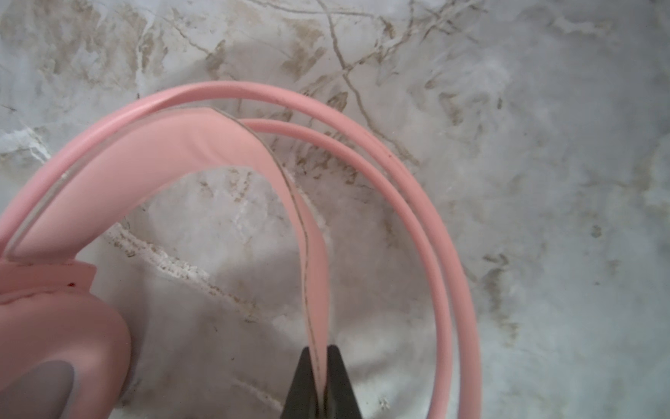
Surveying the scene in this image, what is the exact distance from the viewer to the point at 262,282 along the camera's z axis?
5.11 inches

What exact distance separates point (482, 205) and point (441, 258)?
0.100 feet

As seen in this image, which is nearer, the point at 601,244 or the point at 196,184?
the point at 601,244

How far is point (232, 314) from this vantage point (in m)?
0.131

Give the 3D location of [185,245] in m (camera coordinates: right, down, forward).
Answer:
(-0.083, 0.019, 0.137)

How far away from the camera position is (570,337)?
0.362 ft

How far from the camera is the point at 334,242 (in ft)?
0.414

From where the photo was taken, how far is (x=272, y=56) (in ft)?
0.452

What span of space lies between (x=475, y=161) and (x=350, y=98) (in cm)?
6.5

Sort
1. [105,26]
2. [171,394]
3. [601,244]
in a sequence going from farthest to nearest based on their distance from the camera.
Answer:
[105,26]
[171,394]
[601,244]

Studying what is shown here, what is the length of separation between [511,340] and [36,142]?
291 millimetres

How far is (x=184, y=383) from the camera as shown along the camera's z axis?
0.132 metres

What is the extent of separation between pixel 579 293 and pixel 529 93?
82 millimetres

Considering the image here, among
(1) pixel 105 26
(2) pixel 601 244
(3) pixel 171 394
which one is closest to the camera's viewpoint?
(2) pixel 601 244

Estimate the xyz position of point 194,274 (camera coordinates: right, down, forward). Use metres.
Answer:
(-0.077, 0.034, 0.135)

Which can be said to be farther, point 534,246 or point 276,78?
point 276,78

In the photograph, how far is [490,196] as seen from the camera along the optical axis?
118 millimetres

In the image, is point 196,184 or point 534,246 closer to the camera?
point 534,246

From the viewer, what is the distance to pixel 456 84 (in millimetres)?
124

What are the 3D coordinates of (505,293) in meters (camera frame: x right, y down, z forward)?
(0.073, 0.034, 0.115)

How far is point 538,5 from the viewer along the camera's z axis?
0.121m

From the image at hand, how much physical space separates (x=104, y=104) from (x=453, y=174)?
0.675 ft

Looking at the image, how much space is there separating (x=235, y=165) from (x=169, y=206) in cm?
4.6
